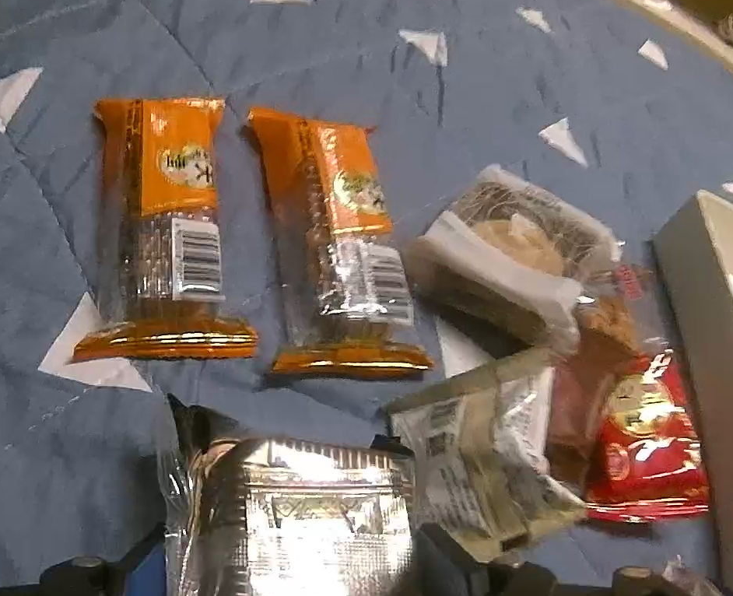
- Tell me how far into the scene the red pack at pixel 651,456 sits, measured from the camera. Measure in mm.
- 213 millimetres, roughly.
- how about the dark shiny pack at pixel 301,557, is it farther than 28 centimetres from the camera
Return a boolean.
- False
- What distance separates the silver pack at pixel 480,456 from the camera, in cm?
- It's roughly 17.5 centimetres from the lens.
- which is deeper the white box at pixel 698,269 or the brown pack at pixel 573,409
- Farther: the white box
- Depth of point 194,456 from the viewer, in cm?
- That's 13.1 centimetres.
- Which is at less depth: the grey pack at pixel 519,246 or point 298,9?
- Going with the grey pack at pixel 519,246.
